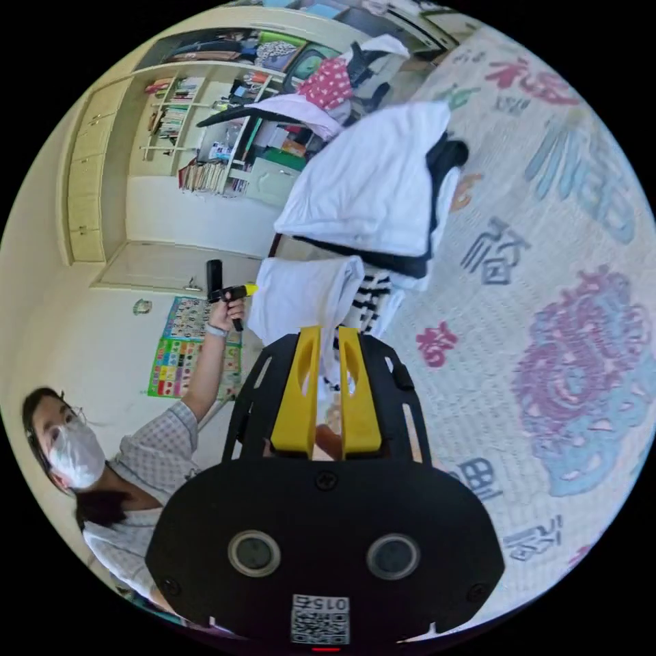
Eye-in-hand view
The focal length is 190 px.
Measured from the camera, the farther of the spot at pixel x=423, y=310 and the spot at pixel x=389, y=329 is the spot at pixel x=389, y=329.
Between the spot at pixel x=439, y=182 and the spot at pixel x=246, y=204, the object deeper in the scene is the spot at pixel x=246, y=204.
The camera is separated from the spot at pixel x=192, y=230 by one hundred fifty-two centimetres.
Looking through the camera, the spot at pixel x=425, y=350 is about seventeen centimetres away.
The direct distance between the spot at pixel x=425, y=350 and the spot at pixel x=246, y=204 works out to two hundred five centimetres.
